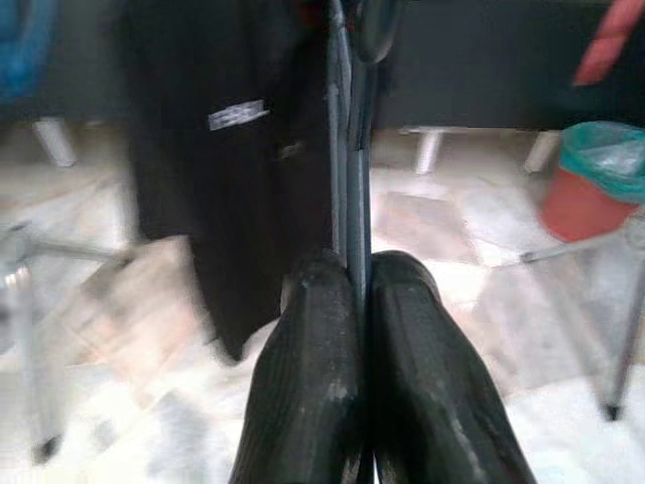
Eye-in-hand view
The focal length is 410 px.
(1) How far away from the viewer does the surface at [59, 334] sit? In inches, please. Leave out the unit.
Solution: 34.0
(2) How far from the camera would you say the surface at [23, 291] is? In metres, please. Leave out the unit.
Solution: 0.657
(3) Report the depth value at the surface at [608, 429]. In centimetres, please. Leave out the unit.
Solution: 79.4
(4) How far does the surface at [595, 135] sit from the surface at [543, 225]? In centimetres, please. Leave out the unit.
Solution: 26.4
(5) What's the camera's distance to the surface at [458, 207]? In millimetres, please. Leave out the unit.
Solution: 1193
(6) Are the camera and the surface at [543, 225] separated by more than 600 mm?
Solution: yes
